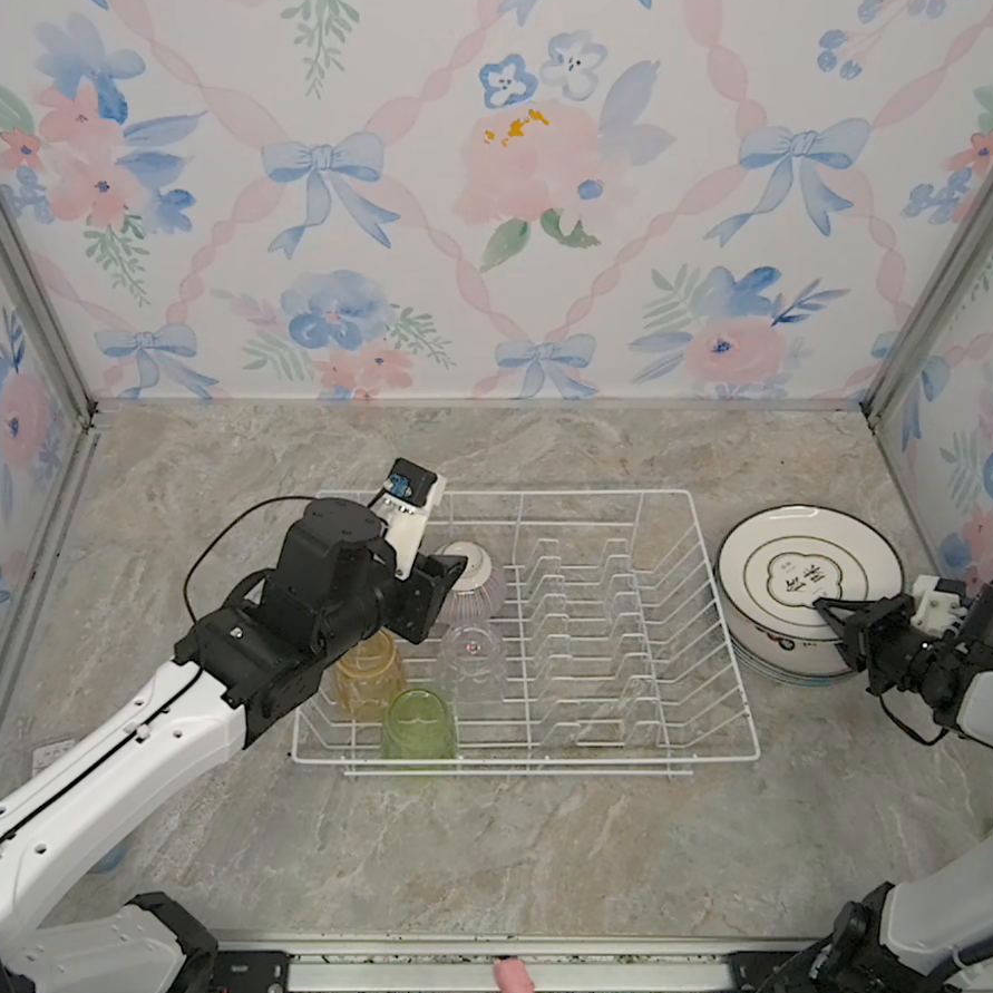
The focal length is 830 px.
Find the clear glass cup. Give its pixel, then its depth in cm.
(471, 656), 85.4 cm
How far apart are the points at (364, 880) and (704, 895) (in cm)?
33.3
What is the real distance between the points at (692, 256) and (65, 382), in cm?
88.3
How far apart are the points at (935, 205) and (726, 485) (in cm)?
42.1
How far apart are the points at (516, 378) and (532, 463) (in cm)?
14.5
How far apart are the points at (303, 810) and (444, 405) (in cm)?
60.7
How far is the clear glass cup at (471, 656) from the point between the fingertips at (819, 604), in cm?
41.4
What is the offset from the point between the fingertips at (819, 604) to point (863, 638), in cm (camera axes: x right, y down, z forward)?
-0.3, 2.0, -10.1
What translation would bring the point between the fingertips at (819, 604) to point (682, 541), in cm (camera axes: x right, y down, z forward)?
-14.9, -7.1, 2.5
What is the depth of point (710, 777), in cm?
88.7
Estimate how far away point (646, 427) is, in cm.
120.7
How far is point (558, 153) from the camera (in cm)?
97.2
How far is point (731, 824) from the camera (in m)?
0.858
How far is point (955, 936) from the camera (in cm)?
58.3
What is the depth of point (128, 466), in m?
1.158
